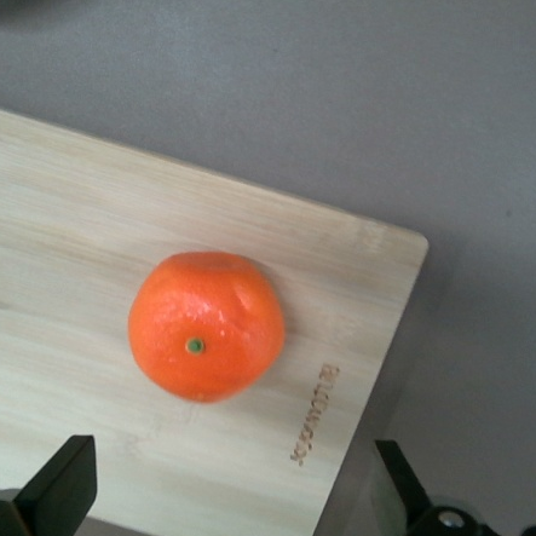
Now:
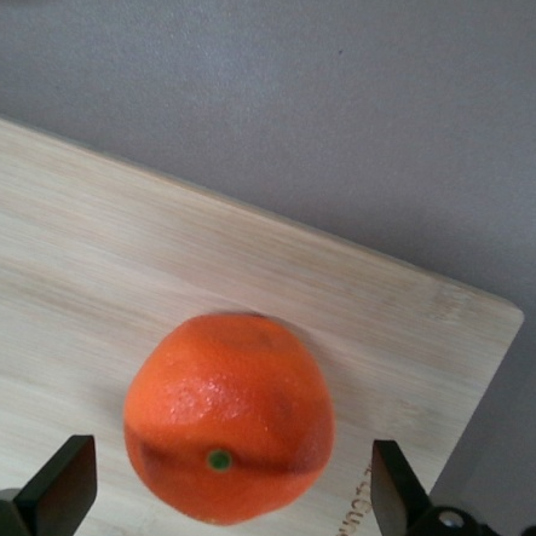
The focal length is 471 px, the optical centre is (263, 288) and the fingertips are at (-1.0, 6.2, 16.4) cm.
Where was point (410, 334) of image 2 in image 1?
[343, 262]
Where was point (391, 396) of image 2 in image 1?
[333, 312]
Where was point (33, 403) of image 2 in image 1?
[60, 336]
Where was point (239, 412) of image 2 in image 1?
[207, 312]
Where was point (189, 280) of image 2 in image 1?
[173, 230]
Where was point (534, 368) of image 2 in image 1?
[447, 288]
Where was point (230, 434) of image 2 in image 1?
[201, 327]
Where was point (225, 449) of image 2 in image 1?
[198, 337]
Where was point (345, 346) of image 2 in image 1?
[295, 275]
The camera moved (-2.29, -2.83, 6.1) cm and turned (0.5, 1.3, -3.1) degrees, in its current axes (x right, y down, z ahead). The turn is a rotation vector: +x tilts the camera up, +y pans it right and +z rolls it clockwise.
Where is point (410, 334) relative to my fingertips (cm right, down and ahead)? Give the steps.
Same point in image 1: (343, 262)
Lens distortion: small
Corrected for the turn = (343, 262) rotated by (-0.5, -1.3, 3.1) degrees = (333, 270)
Parallax in x = 333 − 410 = -77 px
Pixels from centre = 333 − 263 = 70 px
Depth = (focal length × move right − pixels from centre × move ahead) ÷ parallax = (471 × (-2.29) − 70 × 6.1) ÷ (-77) = (-1078.59 − 427) ÷ (-77) = -1505.59 ÷ (-77) = 19.6 cm
Right of the camera = (x − centre x) × depth ÷ focal length = (410 − 263) × 19.6 ÷ 471 = 6.1 cm
Down from the camera = (y − centre y) × depth ÷ focal length = (334 − 288) × 19.6 ÷ 471 = 1.9 cm
Offset = (right, down, depth) − fingertips = (6.1, 1.9, 19.6) − (-1.0, 6.2, 16.4) = (7.1, -4.3, 3.2) cm
If I closed now, would that point be between the fingertips? no
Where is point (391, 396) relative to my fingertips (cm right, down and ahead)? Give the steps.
Same point in image 1: (333, 312)
Lens distortion: small
Corrected for the turn = (333, 312) rotated by (-0.5, -1.3, 3.1) degrees = (321, 319)
Parallax in y = 319 − 396 = -77 px
Pixels from centre = 319 − 288 = 31 px
Depth = (focal length × move down − pixels from centre × move ahead) ÷ parallax = (471 × (-2.83) − 31 × 6.1) ÷ (-77) = (-1332.93 − 189.1) ÷ (-77) = -1522.03 ÷ (-77) = 19.8 cm
Right of the camera = (x − centre x) × depth ÷ focal length = (391 − 263) × 19.8 ÷ 471 = 5.4 cm
Down from the camera = (y − centre y) × depth ÷ focal length = (396 − 288) × 19.8 ÷ 471 = 4.5 cm
Offset = (right, down, depth) − fingertips = (5.4, 4.5, 19.8) − (-1.0, 6.2, 16.4) = (6.4, -1.7, 3.4) cm
If I closed now, would that point be between the fingertips? no
